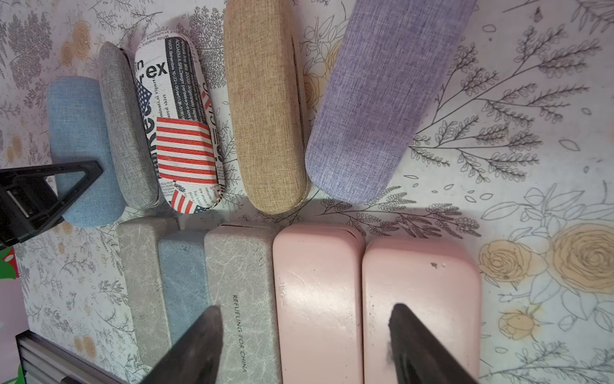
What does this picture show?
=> It shows a collection of differently coloured cases laid out on a floral-patterned surface, seen from above with gripper parts at the edges.
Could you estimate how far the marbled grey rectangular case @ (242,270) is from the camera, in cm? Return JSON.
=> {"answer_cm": 20.9}
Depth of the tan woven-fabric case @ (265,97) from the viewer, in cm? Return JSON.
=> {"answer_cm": 17.8}
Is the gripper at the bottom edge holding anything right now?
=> Nothing that can be seen
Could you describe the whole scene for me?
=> Two rows of cases in pink, grey, blue, tan, lilac and a printed pattern lie on a cloth decorated with flowers and leaves. Two blurry dark gripper fingers show at the bottom edge, and a black mechanical jaw reaches in from the left.
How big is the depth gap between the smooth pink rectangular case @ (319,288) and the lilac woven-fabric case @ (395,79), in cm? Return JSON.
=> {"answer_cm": 4.3}
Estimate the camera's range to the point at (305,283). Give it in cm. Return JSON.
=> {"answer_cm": 19.3}
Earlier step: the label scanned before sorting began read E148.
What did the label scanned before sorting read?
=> The scanned label read E148.
